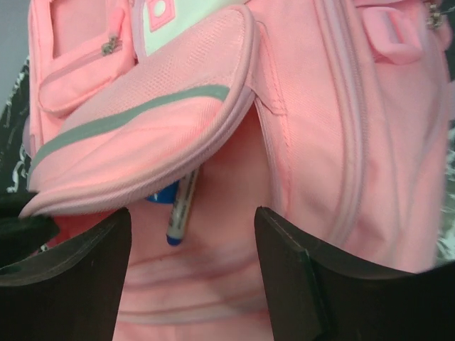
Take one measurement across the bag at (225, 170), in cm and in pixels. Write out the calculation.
True size ≈ 23.6 cm
Edge pixels: (30, 170), (444, 170)
Size in pixels = 444 - 30 = 414 px
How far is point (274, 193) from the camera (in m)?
0.150
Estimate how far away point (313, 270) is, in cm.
7.7
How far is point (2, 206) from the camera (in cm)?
12.0
